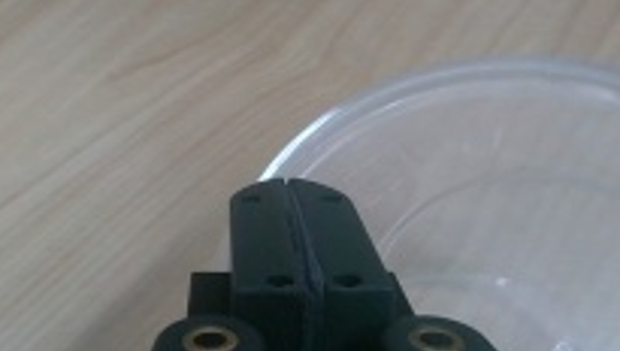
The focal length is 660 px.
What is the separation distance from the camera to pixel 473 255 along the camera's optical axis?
187 millimetres

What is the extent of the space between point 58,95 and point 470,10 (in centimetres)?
14.7

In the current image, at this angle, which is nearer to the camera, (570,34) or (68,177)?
(68,177)

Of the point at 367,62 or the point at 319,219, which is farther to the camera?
the point at 367,62

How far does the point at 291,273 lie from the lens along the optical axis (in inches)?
3.30

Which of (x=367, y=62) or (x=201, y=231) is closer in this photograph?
(x=201, y=231)

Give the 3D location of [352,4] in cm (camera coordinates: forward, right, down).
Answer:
(23.9, 1.4, -6.0)

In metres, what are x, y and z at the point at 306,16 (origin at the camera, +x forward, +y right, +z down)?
(0.232, -0.002, -0.055)

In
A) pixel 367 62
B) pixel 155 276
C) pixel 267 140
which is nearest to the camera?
pixel 155 276

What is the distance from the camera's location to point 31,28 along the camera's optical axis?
0.697 ft

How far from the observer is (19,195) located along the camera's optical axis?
7.09 inches

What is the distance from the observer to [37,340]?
159 millimetres

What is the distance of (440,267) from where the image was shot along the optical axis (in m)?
0.185

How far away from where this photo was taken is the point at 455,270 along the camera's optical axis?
186 millimetres

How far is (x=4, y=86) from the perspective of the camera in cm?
19.9

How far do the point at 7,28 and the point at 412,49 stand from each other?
137 mm

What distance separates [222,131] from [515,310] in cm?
9.8

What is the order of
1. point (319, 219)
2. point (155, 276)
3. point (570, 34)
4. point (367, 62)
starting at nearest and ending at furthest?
point (319, 219)
point (155, 276)
point (367, 62)
point (570, 34)

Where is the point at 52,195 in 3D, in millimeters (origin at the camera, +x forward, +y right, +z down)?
(182, -74, 6)

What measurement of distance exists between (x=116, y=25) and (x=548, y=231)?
0.149 metres

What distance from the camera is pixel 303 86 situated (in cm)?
21.6

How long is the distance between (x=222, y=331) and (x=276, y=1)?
0.179 metres
